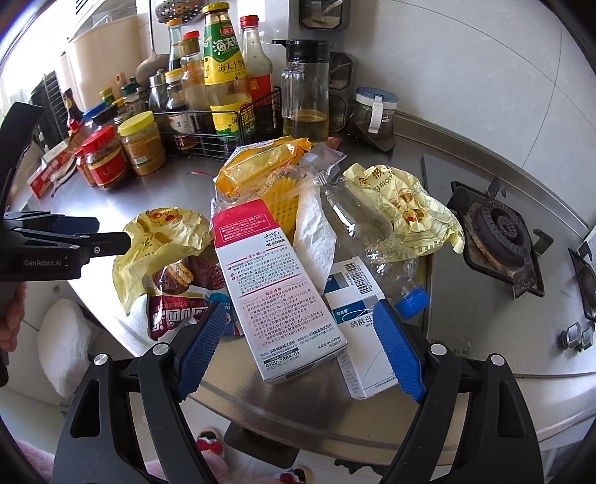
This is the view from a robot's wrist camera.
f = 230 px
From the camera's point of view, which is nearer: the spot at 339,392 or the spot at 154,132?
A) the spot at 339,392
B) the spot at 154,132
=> A
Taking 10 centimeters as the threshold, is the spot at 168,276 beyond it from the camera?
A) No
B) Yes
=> B
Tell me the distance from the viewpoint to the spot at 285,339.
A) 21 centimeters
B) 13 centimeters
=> B
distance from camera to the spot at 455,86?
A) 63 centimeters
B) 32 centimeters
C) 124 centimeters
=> B
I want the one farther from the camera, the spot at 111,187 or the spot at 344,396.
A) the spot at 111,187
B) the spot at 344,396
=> A
